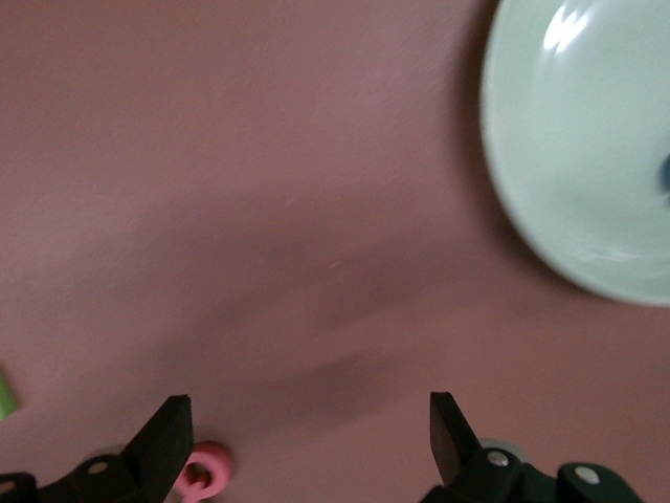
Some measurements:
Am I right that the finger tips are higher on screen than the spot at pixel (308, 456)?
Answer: Yes
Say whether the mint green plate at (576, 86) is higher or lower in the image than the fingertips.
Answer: Higher
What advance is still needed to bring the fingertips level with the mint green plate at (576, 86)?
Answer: 4.0 centimeters
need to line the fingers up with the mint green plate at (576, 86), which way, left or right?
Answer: Right
